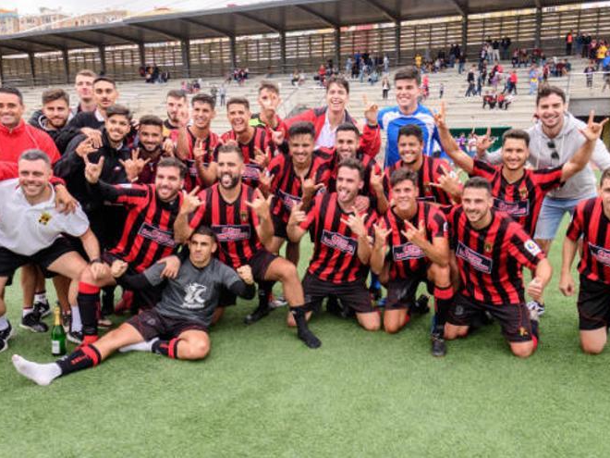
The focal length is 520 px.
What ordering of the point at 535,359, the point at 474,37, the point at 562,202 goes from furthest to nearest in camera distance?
the point at 474,37 > the point at 562,202 > the point at 535,359

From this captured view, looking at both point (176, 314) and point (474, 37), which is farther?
point (474, 37)

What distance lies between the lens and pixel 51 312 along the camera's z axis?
4646 millimetres

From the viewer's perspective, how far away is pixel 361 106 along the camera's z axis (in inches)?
979

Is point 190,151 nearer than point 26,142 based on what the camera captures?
No

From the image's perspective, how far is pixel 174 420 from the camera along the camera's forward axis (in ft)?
9.44

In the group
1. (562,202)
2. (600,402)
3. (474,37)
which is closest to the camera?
(600,402)

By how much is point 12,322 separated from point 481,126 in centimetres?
1989

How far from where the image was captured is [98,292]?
13.0 ft

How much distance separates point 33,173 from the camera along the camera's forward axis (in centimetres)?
361

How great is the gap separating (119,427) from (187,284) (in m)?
1.38

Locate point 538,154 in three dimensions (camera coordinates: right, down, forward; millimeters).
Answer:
(2005, -638, 4654)

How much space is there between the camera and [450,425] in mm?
2916

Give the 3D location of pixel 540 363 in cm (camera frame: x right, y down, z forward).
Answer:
(163, 93, 374)

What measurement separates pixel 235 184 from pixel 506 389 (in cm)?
248

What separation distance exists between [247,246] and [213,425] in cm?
188

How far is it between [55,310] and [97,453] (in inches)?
57.7

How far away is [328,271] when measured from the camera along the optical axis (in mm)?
4558

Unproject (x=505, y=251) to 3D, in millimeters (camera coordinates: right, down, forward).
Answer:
(1465, 163, 3951)

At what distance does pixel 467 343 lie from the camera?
4.09 m

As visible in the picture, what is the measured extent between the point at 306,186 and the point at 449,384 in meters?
1.90

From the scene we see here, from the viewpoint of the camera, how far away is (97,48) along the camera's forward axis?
3532 cm

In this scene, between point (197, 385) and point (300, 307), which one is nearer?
point (197, 385)
